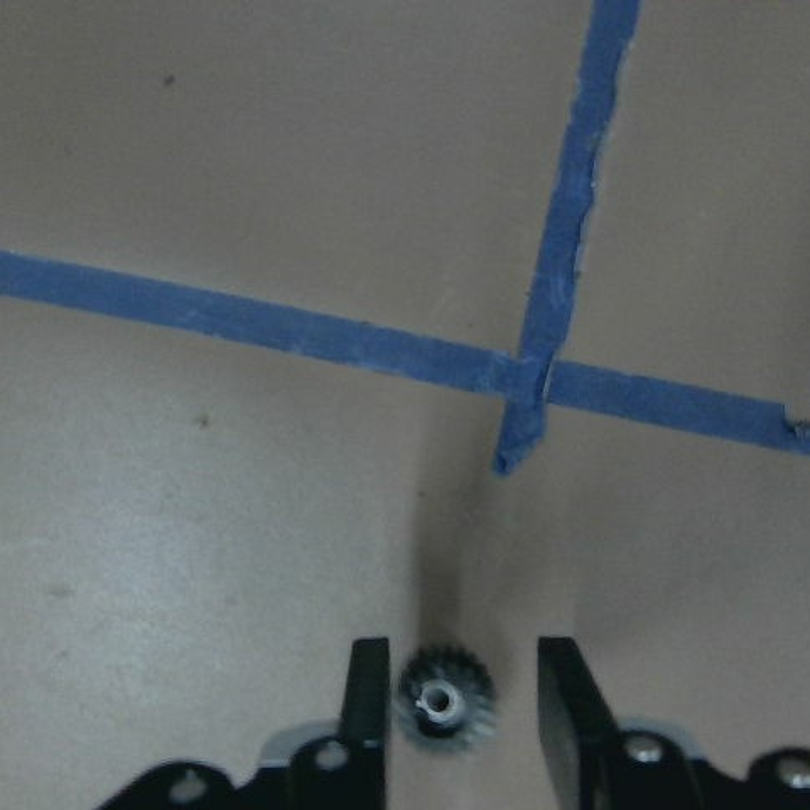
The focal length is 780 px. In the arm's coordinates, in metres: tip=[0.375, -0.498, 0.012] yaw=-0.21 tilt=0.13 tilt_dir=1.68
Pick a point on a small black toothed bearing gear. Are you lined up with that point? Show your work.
Small black toothed bearing gear: at (444, 701)
Spot straight below the gripper: (460, 661)
Offset right in the image ≈ -0.003 m
Offset up in the image ≈ -0.009 m
Image right, in the arm's axes = (cos(yaw), sin(yaw)) = (cos(-0.21), sin(-0.21)) = (0.978, -0.208)
Image up, in the arm's axes = (-sin(yaw), cos(yaw)) = (0.208, 0.978)
Move = offset right · image right + offset up · image up = -0.003 · (0.978, -0.208) + (-0.009) · (0.208, 0.978) = (-0.005, -0.008) m
Goal = tip + move = (0.375, -0.498) + (-0.005, -0.008) = (0.370, -0.506) m
Distance to move = √((-0.005)² + (-0.008)²) = 0.009 m
Lined up (within 0.02 m)? 0.009 < 0.02, so yes
